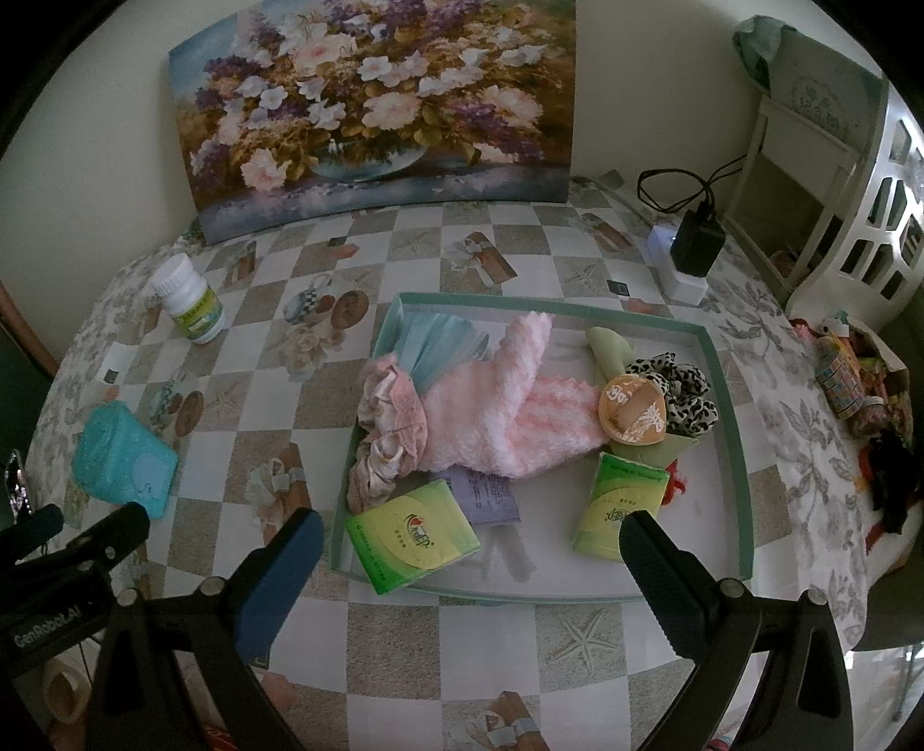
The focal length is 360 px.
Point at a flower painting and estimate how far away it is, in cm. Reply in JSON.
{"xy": [409, 115], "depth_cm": 34.7}
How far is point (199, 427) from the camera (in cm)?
27.5
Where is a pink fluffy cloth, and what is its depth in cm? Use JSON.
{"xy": [495, 415], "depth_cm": 20.3}
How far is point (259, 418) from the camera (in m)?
0.279
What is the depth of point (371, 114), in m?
0.339
